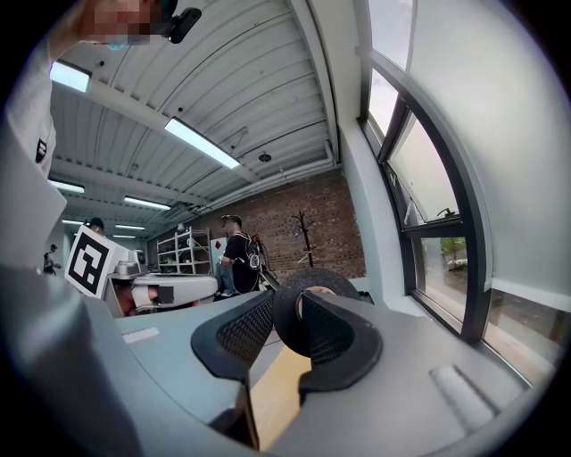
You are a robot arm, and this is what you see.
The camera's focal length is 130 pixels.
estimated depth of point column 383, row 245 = 1.2 meters
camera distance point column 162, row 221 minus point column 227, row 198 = 1.2 meters
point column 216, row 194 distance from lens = 3.7 meters
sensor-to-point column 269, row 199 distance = 3.1 meters
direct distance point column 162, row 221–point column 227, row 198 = 3.8 meters
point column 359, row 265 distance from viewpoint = 2.3 meters
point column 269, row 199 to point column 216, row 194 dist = 1.8 meters
